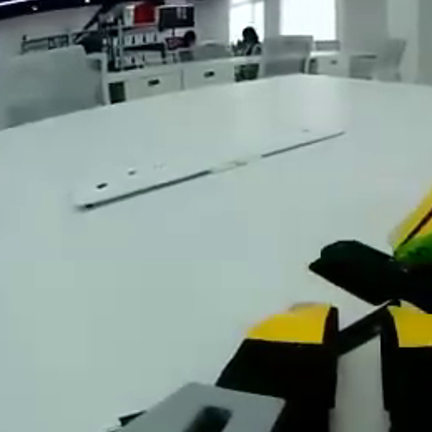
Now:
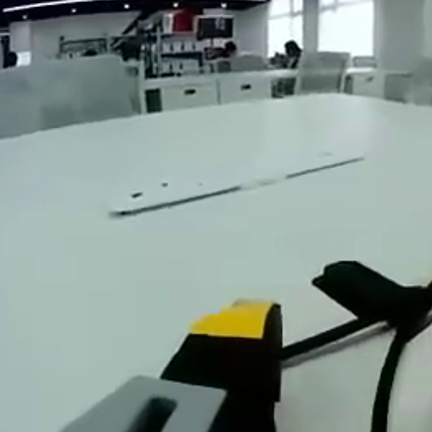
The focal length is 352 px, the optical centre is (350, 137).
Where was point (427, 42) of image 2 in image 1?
[391, 23]
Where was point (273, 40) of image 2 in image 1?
[234, 28]
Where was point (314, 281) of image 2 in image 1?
[311, 266]
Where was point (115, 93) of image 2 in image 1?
[79, 88]
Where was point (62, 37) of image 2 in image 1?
[24, 36]
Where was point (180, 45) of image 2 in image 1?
[141, 37]
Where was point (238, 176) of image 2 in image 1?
[208, 160]
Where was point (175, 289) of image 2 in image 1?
[152, 283]
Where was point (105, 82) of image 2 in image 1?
[70, 74]
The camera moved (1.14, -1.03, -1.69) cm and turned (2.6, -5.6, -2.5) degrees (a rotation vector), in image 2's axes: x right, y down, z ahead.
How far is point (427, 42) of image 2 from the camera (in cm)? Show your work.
Match in image 1: (391, 23)
Lens distortion: too large to triangulate
Depth by eye ≈ 414.8 cm
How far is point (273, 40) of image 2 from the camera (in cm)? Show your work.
Match in image 1: (234, 28)
Lens distortion: too large to triangulate
Depth by eye ≈ 610.7 cm
